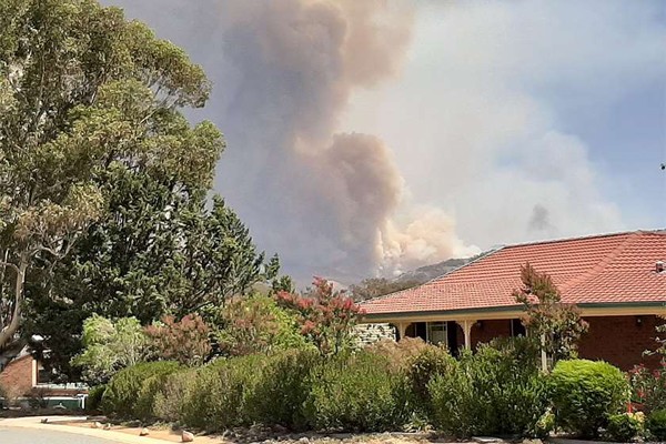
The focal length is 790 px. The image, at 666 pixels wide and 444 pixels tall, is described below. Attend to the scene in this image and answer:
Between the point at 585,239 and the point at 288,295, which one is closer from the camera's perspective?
the point at 288,295

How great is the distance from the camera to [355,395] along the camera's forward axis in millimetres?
14891

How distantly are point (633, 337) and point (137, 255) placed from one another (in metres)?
17.8

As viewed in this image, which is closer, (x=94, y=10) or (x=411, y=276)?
(x=94, y=10)

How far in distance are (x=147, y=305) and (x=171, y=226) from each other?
3.48 m

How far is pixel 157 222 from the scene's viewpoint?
99.5ft

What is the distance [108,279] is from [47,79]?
319 inches

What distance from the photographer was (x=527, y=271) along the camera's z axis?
1433 cm

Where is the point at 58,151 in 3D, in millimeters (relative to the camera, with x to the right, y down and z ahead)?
(-9754, -2502, 28016)

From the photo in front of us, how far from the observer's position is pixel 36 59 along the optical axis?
29812 millimetres

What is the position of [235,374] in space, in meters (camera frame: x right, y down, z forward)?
(-2.16, 3.39, 17.52)

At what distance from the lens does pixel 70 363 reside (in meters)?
29.0

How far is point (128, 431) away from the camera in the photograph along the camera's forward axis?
19656 millimetres

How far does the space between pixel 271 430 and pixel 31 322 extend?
1678cm

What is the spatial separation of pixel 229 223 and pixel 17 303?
337 inches

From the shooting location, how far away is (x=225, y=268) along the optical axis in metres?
31.3

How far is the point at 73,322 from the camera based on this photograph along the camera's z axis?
29109 millimetres

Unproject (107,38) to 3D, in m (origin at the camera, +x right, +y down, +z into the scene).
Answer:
(-8.87, -7.22, 31.00)

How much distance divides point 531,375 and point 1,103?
67.5ft

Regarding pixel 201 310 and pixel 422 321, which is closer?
pixel 422 321

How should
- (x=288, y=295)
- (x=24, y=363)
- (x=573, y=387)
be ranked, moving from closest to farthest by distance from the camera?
(x=573, y=387) < (x=288, y=295) < (x=24, y=363)

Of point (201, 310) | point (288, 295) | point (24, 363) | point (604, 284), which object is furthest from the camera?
point (24, 363)

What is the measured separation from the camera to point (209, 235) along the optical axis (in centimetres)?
3153
